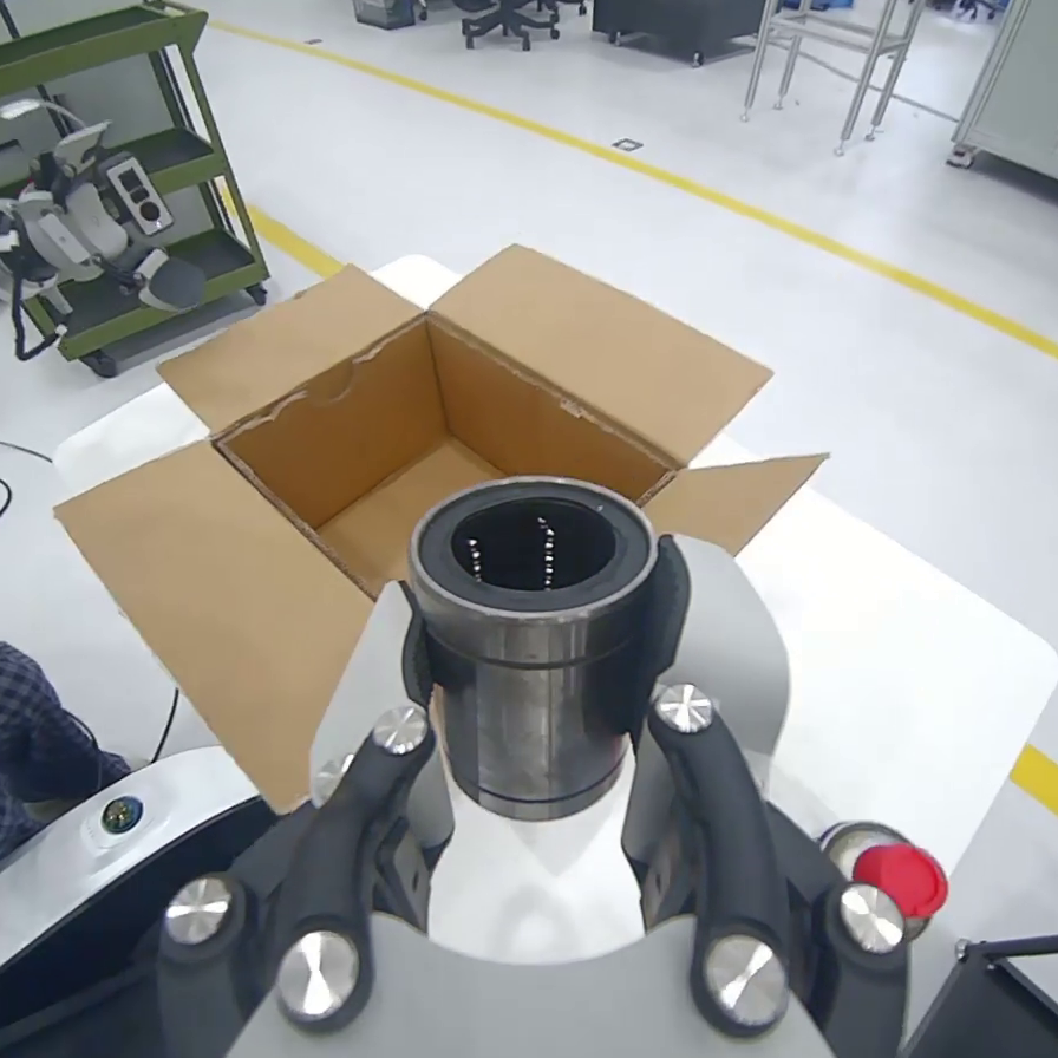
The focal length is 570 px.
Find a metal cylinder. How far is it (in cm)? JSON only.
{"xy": [528, 698], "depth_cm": 10.8}
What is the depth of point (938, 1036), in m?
0.794
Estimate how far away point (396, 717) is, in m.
0.089
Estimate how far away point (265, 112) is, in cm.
298.6
